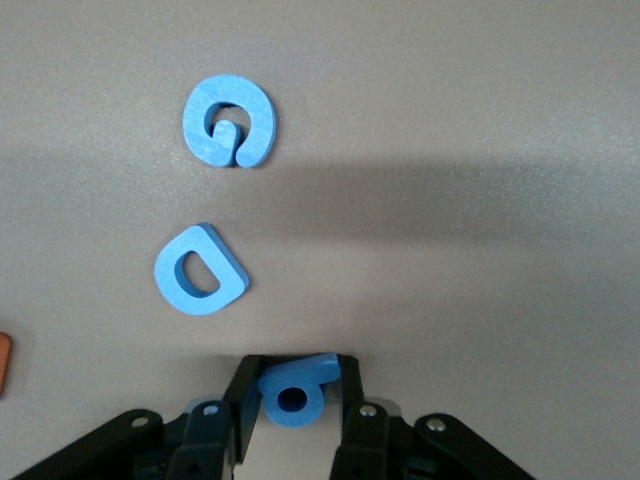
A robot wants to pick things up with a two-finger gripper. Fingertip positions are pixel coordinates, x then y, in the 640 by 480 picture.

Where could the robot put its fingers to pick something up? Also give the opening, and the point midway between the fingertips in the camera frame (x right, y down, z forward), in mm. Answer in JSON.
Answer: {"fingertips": [[198, 191], [267, 55]], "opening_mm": 54, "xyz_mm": [-33, -43, 139]}

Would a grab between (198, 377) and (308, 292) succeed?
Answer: No

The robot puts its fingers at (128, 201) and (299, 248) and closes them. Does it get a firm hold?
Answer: No

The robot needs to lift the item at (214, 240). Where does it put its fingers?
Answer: [[148, 309], [253, 233]]

